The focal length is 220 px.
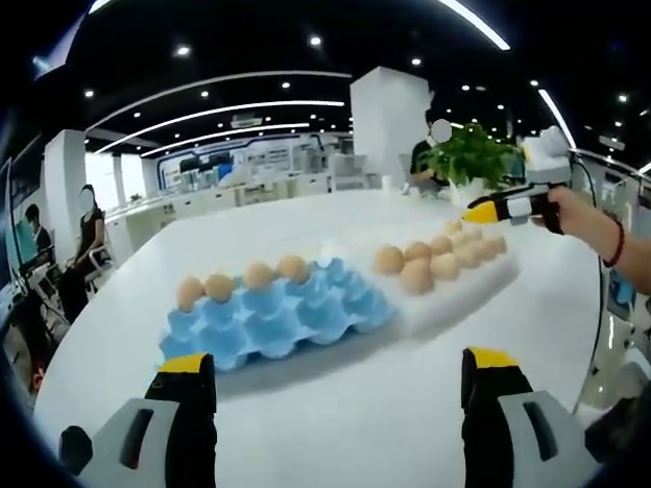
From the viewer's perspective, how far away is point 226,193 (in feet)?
8.085

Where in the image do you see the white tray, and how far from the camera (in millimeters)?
[466, 293], 220 millimeters

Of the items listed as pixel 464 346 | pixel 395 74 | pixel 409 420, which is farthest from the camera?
pixel 395 74

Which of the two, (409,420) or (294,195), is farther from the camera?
(294,195)

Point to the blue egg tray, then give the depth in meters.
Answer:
[273,321], 0.201 meters

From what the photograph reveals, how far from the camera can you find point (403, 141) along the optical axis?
321.4 centimetres

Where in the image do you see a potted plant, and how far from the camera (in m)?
(466, 157), 0.624 m

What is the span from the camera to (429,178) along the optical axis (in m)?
0.992

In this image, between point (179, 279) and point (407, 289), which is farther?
point (179, 279)

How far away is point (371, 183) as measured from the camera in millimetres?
3144

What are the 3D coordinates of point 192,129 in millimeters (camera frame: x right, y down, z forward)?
(-3862, -3317, 4946)

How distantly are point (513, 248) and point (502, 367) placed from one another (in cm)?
47.9

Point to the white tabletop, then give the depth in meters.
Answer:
(336, 413), 0.133 meters

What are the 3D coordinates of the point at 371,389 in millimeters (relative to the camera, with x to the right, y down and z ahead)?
(37, 119, 151)

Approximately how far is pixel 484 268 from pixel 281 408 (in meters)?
0.298

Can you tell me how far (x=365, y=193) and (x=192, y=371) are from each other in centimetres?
114.3

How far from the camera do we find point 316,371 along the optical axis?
0.575 ft

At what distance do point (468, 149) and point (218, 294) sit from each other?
854 mm

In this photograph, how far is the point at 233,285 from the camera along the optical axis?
0.802 feet

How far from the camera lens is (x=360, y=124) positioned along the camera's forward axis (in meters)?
3.663

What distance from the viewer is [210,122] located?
5.003 m
